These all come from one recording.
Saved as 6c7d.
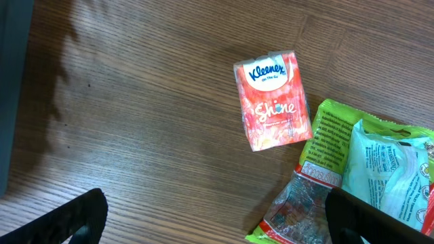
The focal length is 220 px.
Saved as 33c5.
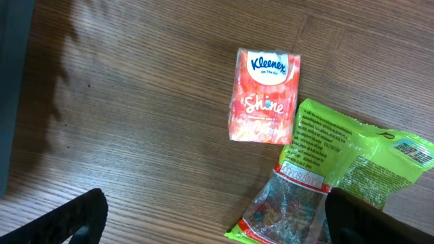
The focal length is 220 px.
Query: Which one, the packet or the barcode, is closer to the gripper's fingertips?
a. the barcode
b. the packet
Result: b
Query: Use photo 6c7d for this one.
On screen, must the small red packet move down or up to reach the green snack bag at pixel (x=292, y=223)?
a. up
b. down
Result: b
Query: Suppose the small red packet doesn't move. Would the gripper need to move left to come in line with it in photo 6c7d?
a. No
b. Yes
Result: a
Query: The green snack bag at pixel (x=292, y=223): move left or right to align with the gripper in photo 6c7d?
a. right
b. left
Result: b
